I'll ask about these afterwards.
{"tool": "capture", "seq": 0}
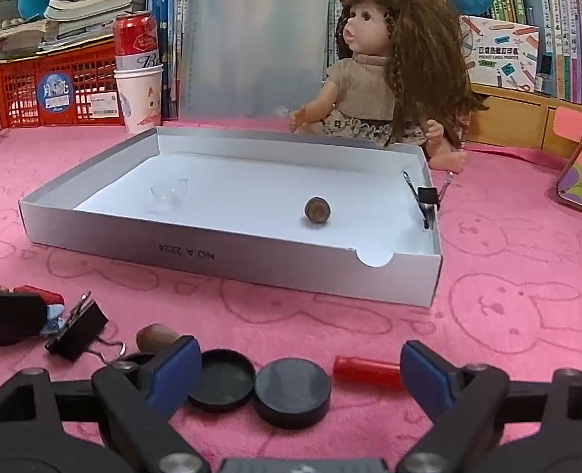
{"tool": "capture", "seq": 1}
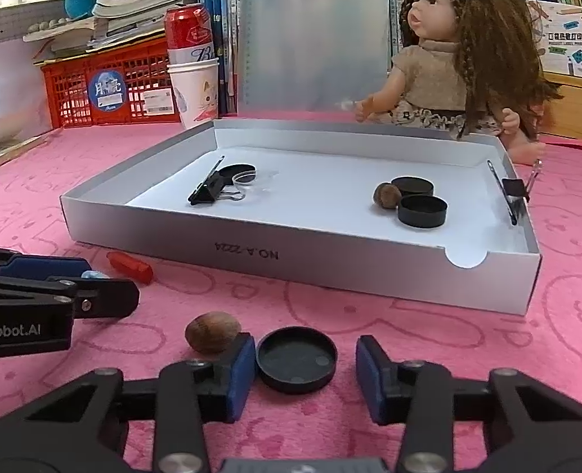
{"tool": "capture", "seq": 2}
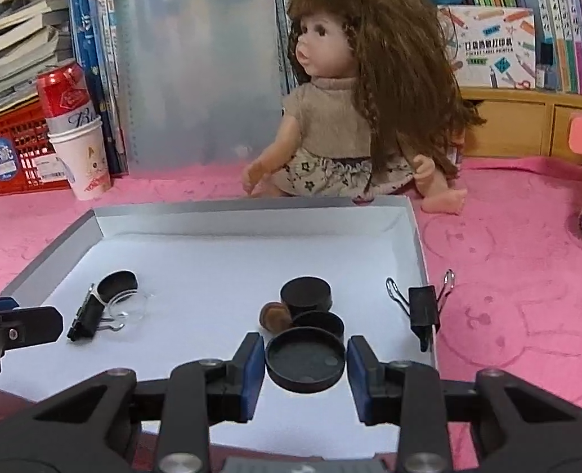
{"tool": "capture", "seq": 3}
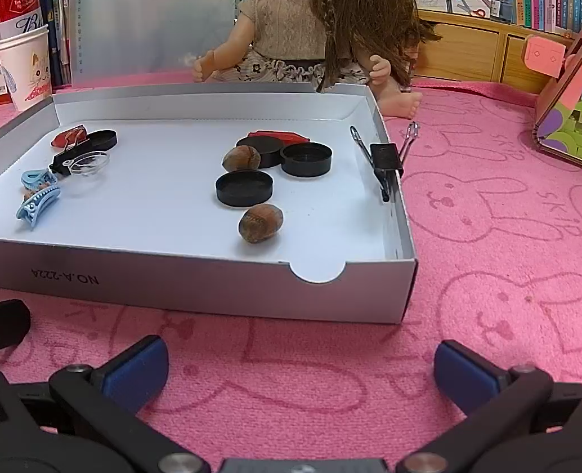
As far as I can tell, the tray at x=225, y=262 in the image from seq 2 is 13.2 inches from the camera.
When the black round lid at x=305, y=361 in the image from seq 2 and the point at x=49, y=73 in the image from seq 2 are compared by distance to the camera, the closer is the black round lid at x=305, y=361 in the image from seq 2.
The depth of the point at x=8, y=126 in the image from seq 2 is 21.6 inches.
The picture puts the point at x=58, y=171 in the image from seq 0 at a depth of 17.4 inches.
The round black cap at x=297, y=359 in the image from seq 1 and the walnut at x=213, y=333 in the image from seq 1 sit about 1.6 inches from each other.
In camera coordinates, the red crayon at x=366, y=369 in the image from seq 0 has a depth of 7.2 inches.
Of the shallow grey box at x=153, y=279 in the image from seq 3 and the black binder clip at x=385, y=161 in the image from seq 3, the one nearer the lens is the shallow grey box.
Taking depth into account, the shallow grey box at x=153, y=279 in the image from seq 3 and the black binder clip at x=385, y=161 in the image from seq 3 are 5.1 inches apart.
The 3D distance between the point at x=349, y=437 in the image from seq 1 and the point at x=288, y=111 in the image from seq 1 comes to 20.4 inches.
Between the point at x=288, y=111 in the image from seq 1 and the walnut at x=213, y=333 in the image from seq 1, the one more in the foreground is the walnut at x=213, y=333 in the image from seq 1.
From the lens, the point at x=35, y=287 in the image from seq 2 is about 12.0 inches away.
